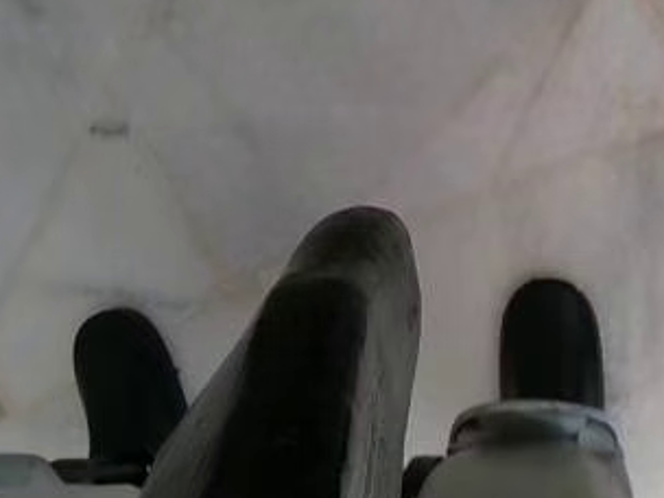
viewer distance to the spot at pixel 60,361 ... 721 millimeters
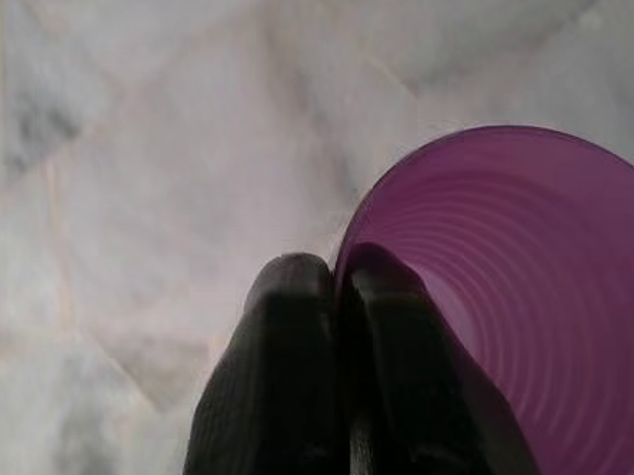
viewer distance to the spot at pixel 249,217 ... 650 millimeters
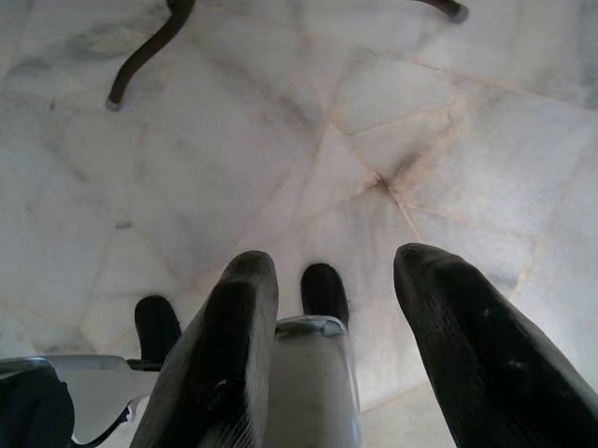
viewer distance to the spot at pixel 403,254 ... 96 millimeters
